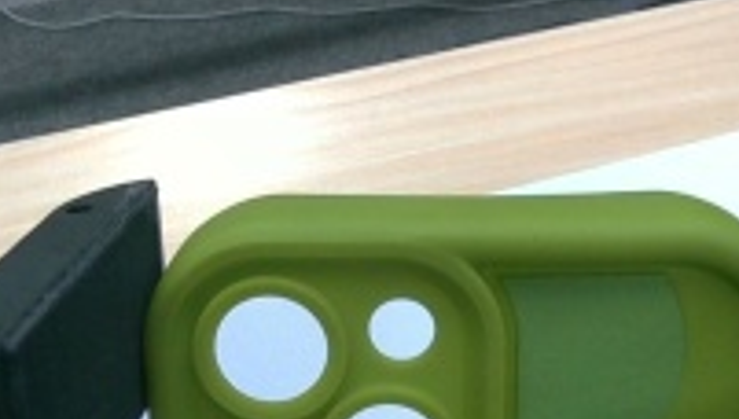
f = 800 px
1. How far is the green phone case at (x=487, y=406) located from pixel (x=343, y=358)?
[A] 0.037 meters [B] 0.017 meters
B
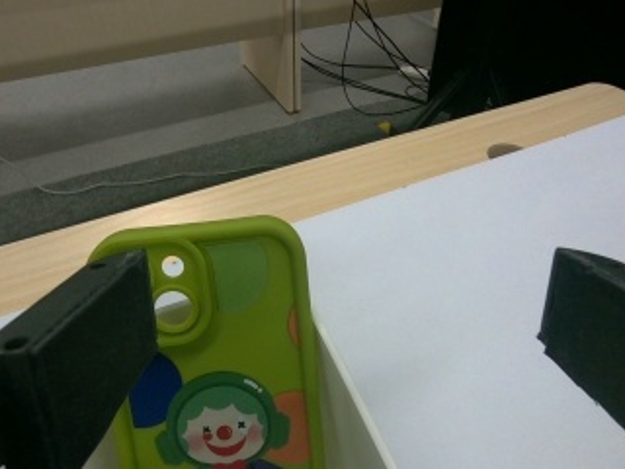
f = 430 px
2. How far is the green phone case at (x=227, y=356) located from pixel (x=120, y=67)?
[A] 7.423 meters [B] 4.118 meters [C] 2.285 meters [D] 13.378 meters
C
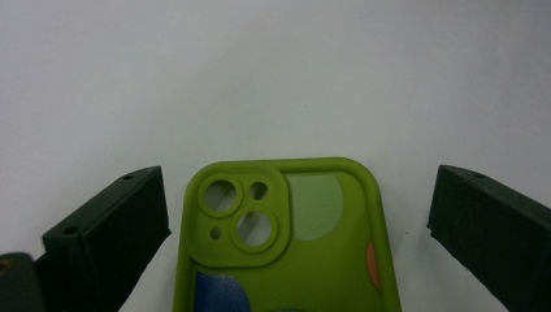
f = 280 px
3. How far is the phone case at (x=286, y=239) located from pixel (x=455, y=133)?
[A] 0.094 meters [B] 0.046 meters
A
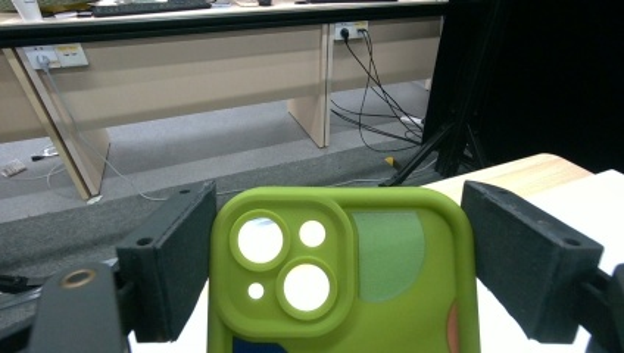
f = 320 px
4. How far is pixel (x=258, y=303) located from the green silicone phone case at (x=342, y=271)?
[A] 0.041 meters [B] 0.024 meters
B
